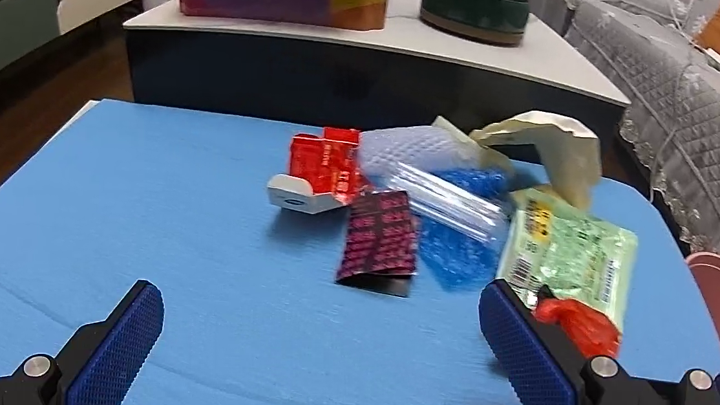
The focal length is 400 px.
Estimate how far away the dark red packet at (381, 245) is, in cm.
30.2
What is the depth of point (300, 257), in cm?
28.5
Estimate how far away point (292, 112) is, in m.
0.43
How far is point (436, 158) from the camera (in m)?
0.34
